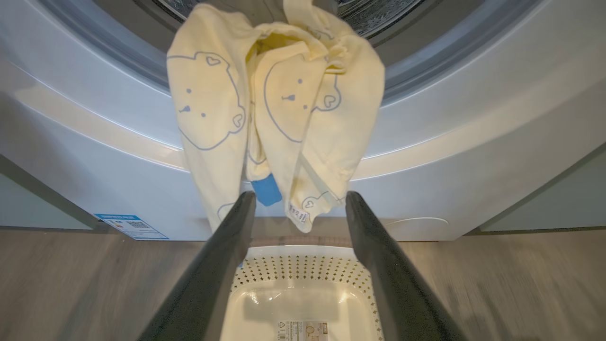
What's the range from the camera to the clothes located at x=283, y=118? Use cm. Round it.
The clothes located at x=283, y=118 sits about 17 centimetres away.

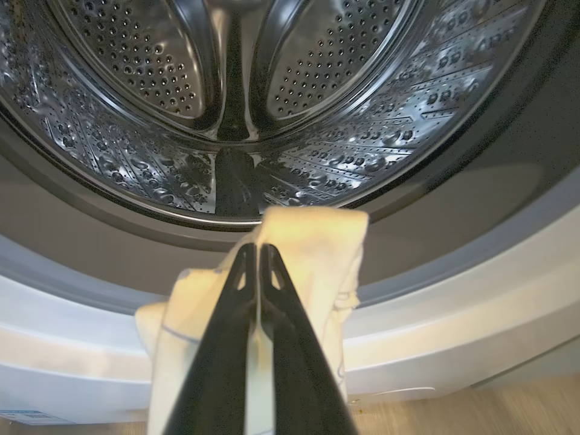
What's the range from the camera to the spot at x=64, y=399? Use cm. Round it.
The spot at x=64, y=399 sits about 26 centimetres away.

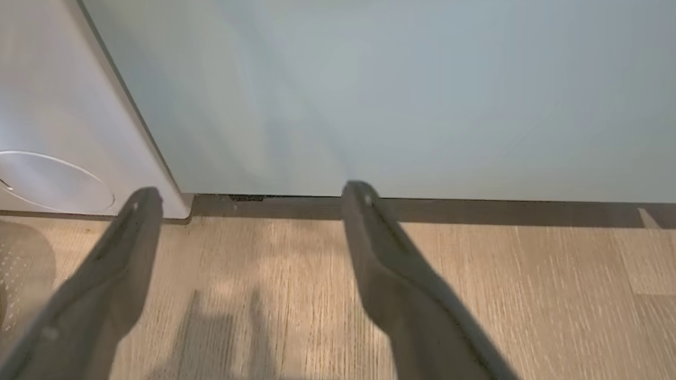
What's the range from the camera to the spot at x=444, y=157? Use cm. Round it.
The spot at x=444, y=157 sits about 30 centimetres away.

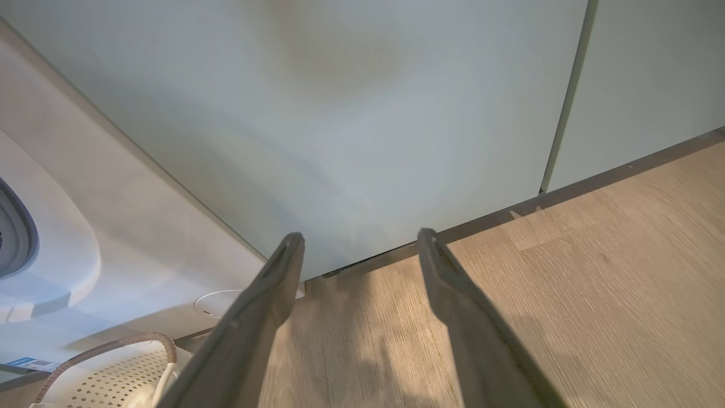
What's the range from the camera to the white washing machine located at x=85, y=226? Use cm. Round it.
The white washing machine located at x=85, y=226 sits about 29 centimetres away.

